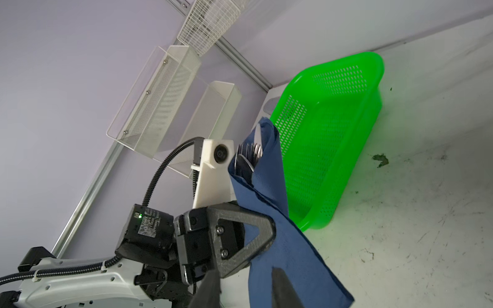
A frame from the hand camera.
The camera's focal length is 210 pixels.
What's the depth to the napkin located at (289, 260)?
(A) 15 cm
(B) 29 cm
A

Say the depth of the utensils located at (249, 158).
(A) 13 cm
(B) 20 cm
B

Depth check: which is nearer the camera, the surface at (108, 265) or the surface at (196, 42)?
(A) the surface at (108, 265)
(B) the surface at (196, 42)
A

